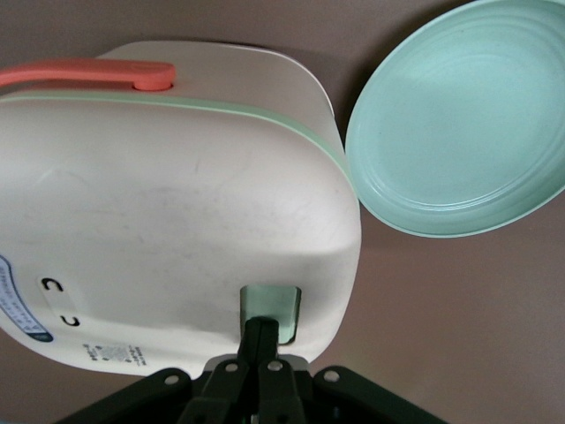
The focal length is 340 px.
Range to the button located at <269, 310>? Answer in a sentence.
The scene depth at the button located at <269, 310> is 5.8 in.
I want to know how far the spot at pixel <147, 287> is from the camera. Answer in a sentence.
Seen from the camera, the spot at pixel <147, 287> lies at a depth of 5.5 in.
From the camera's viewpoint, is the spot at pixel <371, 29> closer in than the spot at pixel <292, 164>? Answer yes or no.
No.
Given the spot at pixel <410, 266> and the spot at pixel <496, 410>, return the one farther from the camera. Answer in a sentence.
Comparing the spot at pixel <410, 266> with the spot at pixel <496, 410>, the object at greater depth is the spot at pixel <496, 410>.
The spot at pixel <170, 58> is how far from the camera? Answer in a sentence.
From the lens, the spot at pixel <170, 58> is about 7.9 in away.
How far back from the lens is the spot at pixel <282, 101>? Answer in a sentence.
The photo places the spot at pixel <282, 101> at a depth of 6.0 in.
